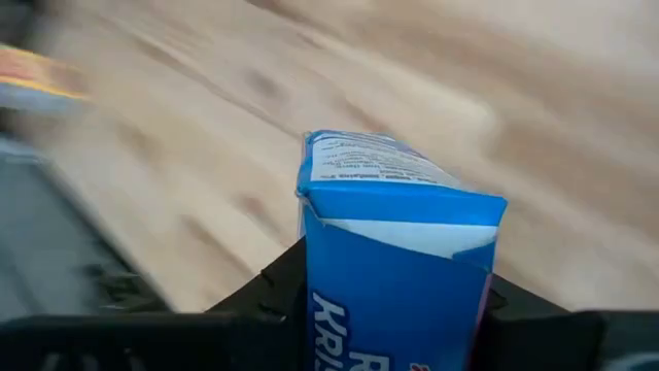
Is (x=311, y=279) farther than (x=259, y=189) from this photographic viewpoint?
No

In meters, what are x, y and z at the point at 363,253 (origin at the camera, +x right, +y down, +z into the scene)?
(0.005, 0.013, 0.062)

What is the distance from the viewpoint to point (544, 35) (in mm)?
226

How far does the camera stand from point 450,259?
0.200ft

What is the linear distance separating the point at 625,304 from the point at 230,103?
13.98 inches

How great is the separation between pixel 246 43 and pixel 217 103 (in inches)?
2.70

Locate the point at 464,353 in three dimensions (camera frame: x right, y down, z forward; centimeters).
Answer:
(2.5, 3.2, 6.3)

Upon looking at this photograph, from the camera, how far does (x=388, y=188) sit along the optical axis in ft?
0.201

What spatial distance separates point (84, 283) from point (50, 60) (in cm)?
31.2

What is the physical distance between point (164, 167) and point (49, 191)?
0.241 metres

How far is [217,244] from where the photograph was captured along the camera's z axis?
336mm

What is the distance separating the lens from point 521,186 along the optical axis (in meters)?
0.226

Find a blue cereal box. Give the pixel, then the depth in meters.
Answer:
(396, 257), 0.061 meters

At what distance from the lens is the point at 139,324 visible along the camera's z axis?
0.111ft

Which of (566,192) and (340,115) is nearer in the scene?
(566,192)

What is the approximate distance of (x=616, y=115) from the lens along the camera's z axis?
0.206 m

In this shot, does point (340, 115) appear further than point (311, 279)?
Yes

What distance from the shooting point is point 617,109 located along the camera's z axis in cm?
20.6
